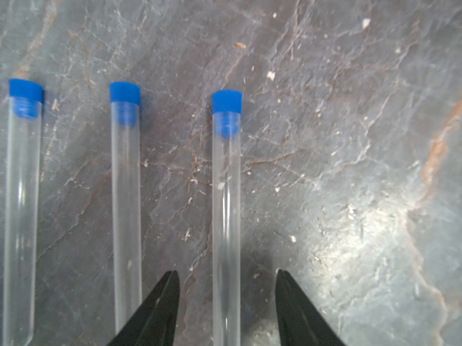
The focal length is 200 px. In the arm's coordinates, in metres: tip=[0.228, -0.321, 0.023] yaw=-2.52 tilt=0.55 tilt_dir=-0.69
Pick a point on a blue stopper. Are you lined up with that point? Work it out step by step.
Blue stopper: at (124, 91)
Where the gripper would land: (228, 272)
Gap right in the picture ≈ -0.057 m
Gap up in the picture ≈ 0.094 m
Picture right, in the arm's axes = (cos(yaw), sin(yaw)) = (cos(-2.52), sin(-2.52)) = (-0.813, -0.582)
Picture up, in the arm's axes = (-sin(yaw), cos(yaw)) = (0.582, -0.813)
Move = gap right × picture right + gap up × picture up = -0.057 × (-0.813, -0.582) + 0.094 × (0.582, -0.813) = (0.101, -0.043) m
Target = tip + move = (0.228, -0.321) + (0.101, -0.043) = (0.329, -0.364) m
Length of the move = √(0.101² + (-0.043)²) = 0.110 m
Lined up (within 0.02 m)? 0.110 ≥ 0.02, so no
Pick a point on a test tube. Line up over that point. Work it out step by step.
Test tube: at (25, 92)
Where the gripper would land: (228, 272)
Gap right in the picture ≈ -0.126 m
Gap up in the picture ≈ 0.099 m
Picture right, in the arm's axes = (cos(yaw), sin(yaw)) = (cos(-2.52), sin(-2.52)) = (-0.813, -0.582)
Picture up, in the arm's axes = (-sin(yaw), cos(yaw)) = (0.582, -0.813)
Move = gap right × picture right + gap up × picture up = -0.126 × (-0.813, -0.582) + 0.099 × (0.582, -0.813) = (0.160, -0.007) m
Target = tip + move = (0.228, -0.321) + (0.160, -0.007) = (0.388, -0.328) m
Length of the move = √(0.160² + (-0.007)²) = 0.160 m
Lined up before moving (within 0.02 m)? 0.160 ≥ 0.02, so no
